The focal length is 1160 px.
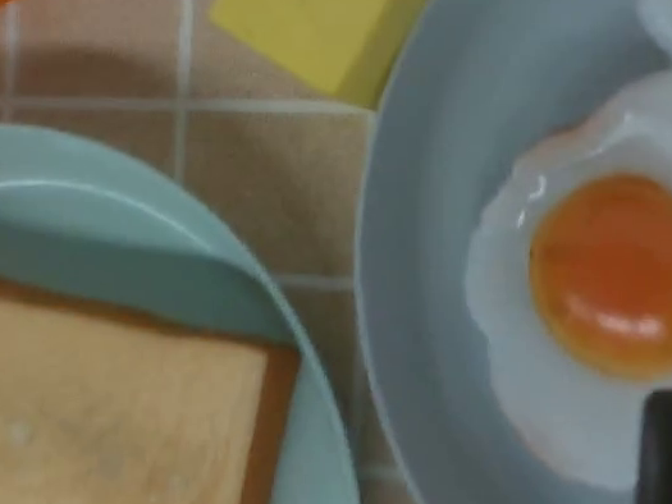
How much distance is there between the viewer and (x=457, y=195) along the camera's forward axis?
24.3cm

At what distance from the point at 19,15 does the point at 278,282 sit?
0.318ft

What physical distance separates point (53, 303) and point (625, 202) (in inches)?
5.27

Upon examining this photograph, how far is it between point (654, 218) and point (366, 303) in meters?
0.061

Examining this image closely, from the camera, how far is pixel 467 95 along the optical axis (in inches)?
9.47

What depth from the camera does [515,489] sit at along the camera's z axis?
0.780 ft

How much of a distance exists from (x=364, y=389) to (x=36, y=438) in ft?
0.244

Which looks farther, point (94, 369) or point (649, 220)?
point (94, 369)

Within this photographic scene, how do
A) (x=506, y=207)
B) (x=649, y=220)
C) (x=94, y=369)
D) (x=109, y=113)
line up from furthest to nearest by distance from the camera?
(x=109, y=113) > (x=94, y=369) > (x=506, y=207) > (x=649, y=220)

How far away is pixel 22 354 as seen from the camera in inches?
10.63

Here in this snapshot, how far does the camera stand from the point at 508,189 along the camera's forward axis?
230 mm

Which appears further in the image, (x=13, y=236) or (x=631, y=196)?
(x=13, y=236)

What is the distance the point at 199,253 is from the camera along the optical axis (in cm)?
27.0

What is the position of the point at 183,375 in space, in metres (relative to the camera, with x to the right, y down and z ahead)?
(-0.033, 0.026, 0.254)

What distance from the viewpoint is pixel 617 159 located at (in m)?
0.220

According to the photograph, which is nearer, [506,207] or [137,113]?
[506,207]

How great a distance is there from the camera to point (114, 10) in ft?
0.933

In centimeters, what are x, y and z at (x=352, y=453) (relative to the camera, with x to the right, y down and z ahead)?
(0.4, 4.5, 26.0)

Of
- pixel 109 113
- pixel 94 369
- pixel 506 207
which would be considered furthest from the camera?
pixel 109 113

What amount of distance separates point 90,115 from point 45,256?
0.118ft

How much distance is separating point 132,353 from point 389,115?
7.8 centimetres

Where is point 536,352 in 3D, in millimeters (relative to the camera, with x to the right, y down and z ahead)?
(41, 20, 235)

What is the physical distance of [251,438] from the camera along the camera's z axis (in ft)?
0.815
